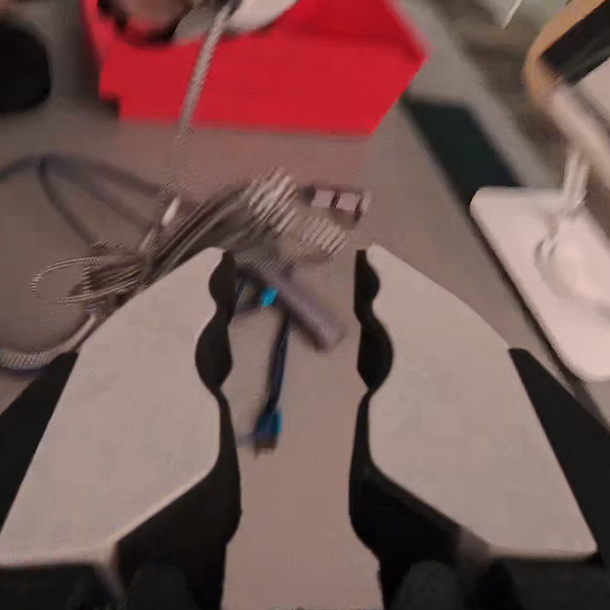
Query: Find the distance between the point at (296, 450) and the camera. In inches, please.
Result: Approx. 13.6in
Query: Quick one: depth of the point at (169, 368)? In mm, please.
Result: Approx. 91mm
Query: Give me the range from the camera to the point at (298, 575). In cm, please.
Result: Approx. 30.4cm
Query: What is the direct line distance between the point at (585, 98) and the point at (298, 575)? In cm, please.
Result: Approx. 42.8cm
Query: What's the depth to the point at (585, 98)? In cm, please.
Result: Approx. 44.4cm
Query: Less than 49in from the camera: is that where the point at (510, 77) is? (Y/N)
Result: N
